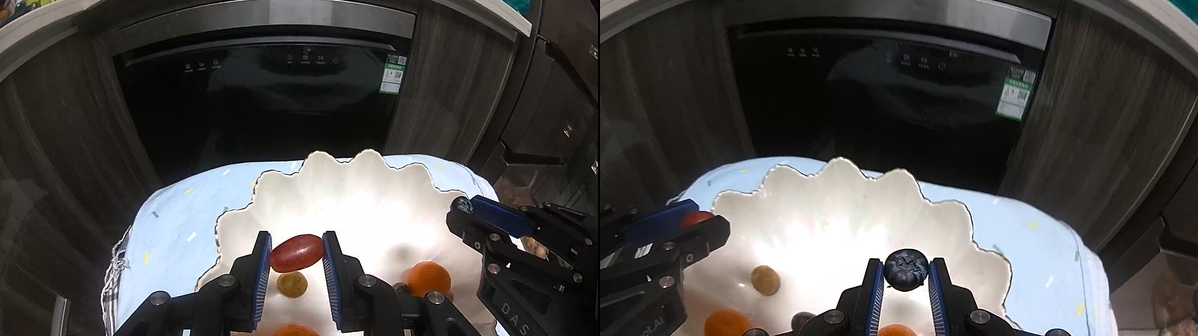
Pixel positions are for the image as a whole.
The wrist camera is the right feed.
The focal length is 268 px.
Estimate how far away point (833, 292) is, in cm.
22.6
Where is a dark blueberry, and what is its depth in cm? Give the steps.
Location: (905, 268)
Endpoints: (905, 248), (905, 292)
Apparent size = 292 - 248 = 44 px
True size ≈ 2.0 cm
Distance = focal length * true size / apparent size = 268 * 2.0 / 44 = 12.2 cm
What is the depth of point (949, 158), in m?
0.49
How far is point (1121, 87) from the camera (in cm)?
28.9
